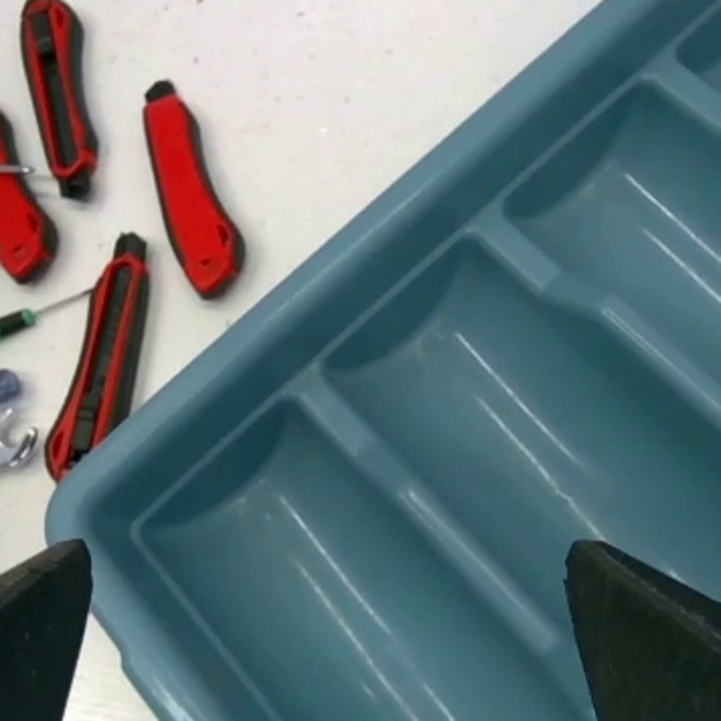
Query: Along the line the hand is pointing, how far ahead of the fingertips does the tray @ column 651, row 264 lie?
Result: 25.2 cm
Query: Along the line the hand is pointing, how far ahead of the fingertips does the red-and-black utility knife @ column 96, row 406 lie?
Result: 22.6 cm
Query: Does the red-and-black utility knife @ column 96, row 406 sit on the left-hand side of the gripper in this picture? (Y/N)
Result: Y
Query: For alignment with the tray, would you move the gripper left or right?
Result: right
